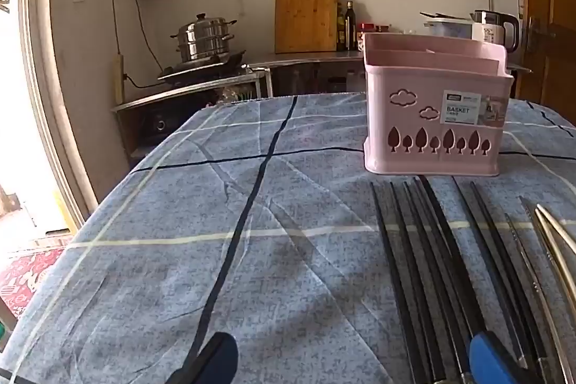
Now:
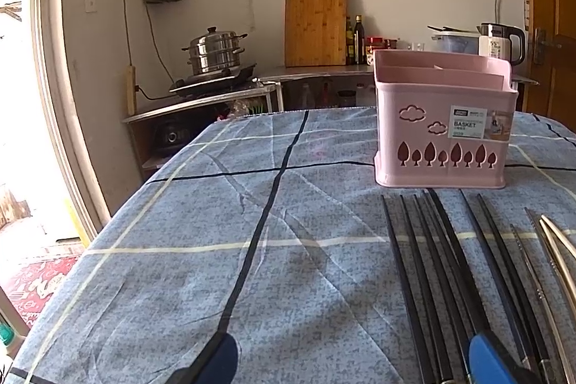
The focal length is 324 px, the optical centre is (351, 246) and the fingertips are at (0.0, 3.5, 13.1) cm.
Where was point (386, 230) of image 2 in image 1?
[375, 219]
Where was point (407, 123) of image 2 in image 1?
[398, 108]
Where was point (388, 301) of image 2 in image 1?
[377, 295]
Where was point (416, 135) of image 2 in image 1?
[407, 120]
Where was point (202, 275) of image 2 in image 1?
[184, 268]
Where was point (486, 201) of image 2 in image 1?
[479, 189]
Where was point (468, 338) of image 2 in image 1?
[461, 334]
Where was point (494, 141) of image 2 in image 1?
[488, 127]
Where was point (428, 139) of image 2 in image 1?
[420, 124]
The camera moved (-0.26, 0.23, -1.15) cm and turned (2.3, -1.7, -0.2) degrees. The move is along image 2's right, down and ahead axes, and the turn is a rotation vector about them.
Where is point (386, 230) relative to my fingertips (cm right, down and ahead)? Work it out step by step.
In image 1: (375, 219)
Lens distortion: small
With the camera's turn undone = (375, 219) rotated by (-2.3, 1.7, 0.2) degrees = (385, 232)
Parallax in y = 232 - 230 = 2 px, too small to triangulate
Depth by eye ≈ 26.8 cm
Right of the camera = (x - centre x) · depth / focal length = (386 - 351) · 26.8 / 324 = 2.9 cm
Down from the camera = (y - centre y) · depth / focal length = (230 - 246) · 26.8 / 324 = -1.3 cm
Offset = (right, down, depth) - fingertips = (2.9, -1.3, 26.8) - (0.0, 3.5, 13.1) = (2.9, -4.8, 13.7) cm
Would closing now pinch that exact spot? no
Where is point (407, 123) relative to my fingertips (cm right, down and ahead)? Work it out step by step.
In image 1: (398, 108)
Lens distortion: small
With the camera's turn undone = (398, 108) rotated by (-2.3, 1.7, 0.2) degrees = (407, 123)
Parallax in x = 407 - 407 = 0 px, too small to triangulate
Depth by eye ≈ 29.7 cm
Right of the camera ≈ 5.4 cm
Down from the camera ≈ -11.9 cm
Offset = (right, down, depth) - fingertips = (5.4, -11.9, 29.7) - (0.0, 3.5, 13.1) = (5.4, -15.4, 16.6) cm
Would closing now pinch that exact spot? no
